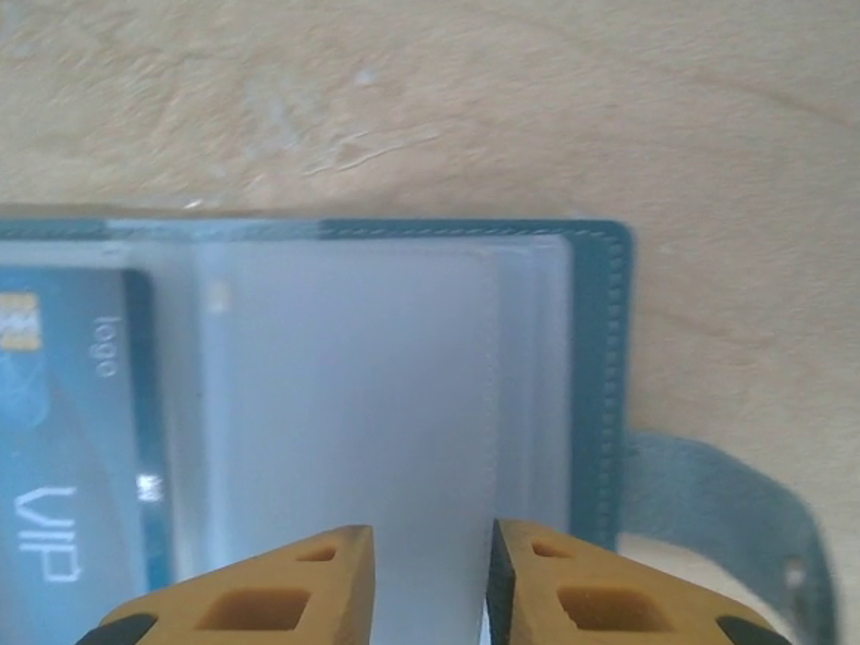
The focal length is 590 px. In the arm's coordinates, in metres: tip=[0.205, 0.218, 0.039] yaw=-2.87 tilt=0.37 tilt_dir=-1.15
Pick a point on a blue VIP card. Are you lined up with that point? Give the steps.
Blue VIP card: pixel (47, 431)
Where the gripper would land: (443, 497)
Gap right in the image ~ -0.079 m
Gap up in the image ~ 0.013 m
Image right, in the arm's axes = (cos(yaw), sin(yaw)) = (cos(-2.87), sin(-2.87)) = (-0.963, -0.268)
Image up, in the arm's axes = (-sin(yaw), cos(yaw)) = (0.268, -0.963)
Move = gap right * image right + gap up * image up = -0.079 * (-0.963, -0.268) + 0.013 * (0.268, -0.963) = (0.080, 0.009) m
Target = tip + move = (0.205, 0.218) + (0.080, 0.009) = (0.285, 0.227) m
Distance to move = sqrt(0.080**2 + 0.009**2) = 0.081 m
Lined up (within 0.02 m)? 0.081 >= 0.02, so no
